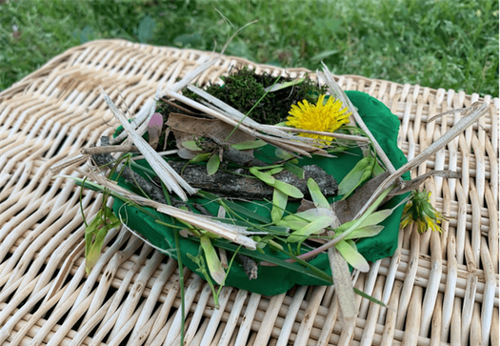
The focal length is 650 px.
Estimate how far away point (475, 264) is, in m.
0.365
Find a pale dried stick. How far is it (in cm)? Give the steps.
Position in the image: (181, 214)
Opposite edges: (67, 176), (255, 243)
Size in pixels = sqrt((255 - 67)^2 + (243 - 176)^2) = 200 px
True size ≈ 10.3 cm
Distance from the camera = focal length * true size / size in pixels = 650 * 10.3 / 200 = 33.5 cm
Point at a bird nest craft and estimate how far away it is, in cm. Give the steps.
Position in the image: (260, 181)
Opposite edges: (58, 166), (454, 173)
Size in pixels = sqrt((454 - 58)^2 + (173 - 166)^2) = 396 px
True size ≈ 22.3 cm
Distance from the camera = focal length * true size / size in pixels = 650 * 22.3 / 396 = 36.6 cm
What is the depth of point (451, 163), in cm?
41.8
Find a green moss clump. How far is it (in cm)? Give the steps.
Position in the image: (254, 90)
Opposite edges: (182, 91), (323, 93)
Size in pixels = sqrt((323 - 182)^2 + (93 - 91)^2) = 141 px
True size ≈ 8.8 cm
Distance from the camera = focal length * true size / size in pixels = 650 * 8.8 / 141 = 40.6 cm
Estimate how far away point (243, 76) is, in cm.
40.8
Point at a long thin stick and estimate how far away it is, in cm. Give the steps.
Position in the image: (430, 151)
Opposite edges: (354, 217), (486, 104)
Size in pixels = sqrt((486 - 354)^2 + (217 - 104)^2) = 174 px
True size ≈ 9.3 cm
Distance from the camera = focal length * true size / size in pixels = 650 * 9.3 / 174 = 34.7 cm
